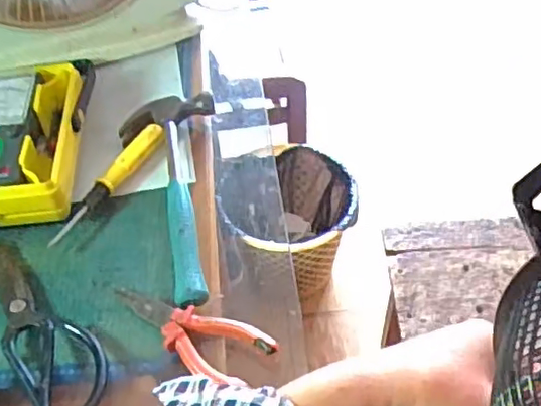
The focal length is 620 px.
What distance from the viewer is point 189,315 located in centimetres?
45.4

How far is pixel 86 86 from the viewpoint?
590mm

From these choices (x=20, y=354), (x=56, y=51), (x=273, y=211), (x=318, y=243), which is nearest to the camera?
(x=20, y=354)

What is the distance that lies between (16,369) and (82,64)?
0.290 metres

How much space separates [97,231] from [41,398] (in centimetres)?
16.1

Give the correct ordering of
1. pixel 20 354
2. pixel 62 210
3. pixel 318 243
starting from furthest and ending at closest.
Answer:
pixel 318 243 > pixel 62 210 > pixel 20 354

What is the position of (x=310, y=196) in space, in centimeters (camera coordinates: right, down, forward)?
(7.3, -1.0, 114.9)

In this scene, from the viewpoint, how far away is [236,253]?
978mm

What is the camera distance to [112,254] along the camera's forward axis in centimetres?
51.8

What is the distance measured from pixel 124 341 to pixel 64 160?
0.531ft

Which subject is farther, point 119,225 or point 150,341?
point 119,225

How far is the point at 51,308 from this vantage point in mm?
474

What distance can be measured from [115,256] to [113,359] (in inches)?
3.61

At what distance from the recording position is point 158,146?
1.864 feet

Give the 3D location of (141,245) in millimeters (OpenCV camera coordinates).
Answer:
(-110, 36, 523)

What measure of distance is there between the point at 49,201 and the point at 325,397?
0.288 m

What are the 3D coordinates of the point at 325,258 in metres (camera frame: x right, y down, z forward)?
(0.098, 0.100, 1.105)

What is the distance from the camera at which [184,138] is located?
0.582m

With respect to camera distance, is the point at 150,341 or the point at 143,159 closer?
the point at 150,341

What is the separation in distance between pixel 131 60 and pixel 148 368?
0.341 m

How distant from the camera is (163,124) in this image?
1.872ft

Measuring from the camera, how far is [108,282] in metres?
0.499
